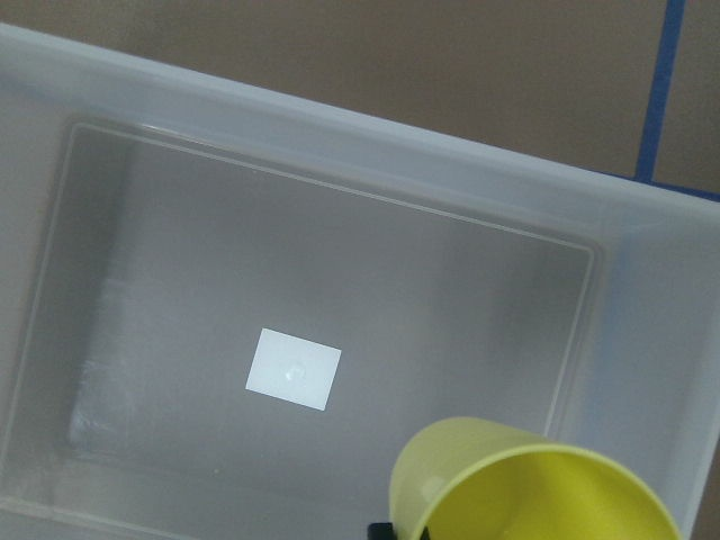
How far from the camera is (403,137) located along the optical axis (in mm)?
186

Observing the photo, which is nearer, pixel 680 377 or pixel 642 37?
pixel 680 377

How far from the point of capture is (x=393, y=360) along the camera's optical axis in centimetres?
28.9

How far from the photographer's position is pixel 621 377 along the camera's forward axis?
0.271 m

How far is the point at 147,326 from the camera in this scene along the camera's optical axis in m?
0.285

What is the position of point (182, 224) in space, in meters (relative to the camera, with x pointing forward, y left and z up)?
(0.282, 0.096, 0.026)

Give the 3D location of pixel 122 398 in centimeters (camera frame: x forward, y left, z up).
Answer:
(28.6, 13.1, -6.9)

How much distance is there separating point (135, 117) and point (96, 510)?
216 millimetres

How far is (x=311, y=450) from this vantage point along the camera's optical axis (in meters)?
0.290

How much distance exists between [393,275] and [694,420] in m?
0.151

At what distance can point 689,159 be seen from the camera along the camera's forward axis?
287 mm

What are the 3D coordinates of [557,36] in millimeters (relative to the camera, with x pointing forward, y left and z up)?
(282, -106, 128)

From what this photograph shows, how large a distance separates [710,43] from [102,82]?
1.017 feet

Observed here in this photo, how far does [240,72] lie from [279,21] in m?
0.034

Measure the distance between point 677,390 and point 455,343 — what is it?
10.8cm

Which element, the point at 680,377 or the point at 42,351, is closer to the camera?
the point at 680,377

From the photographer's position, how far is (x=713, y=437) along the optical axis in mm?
191

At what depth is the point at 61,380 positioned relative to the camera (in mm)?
285

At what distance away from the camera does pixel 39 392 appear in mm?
285

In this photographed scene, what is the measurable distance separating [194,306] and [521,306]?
0.179 m

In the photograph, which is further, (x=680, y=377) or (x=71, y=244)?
(x=71, y=244)
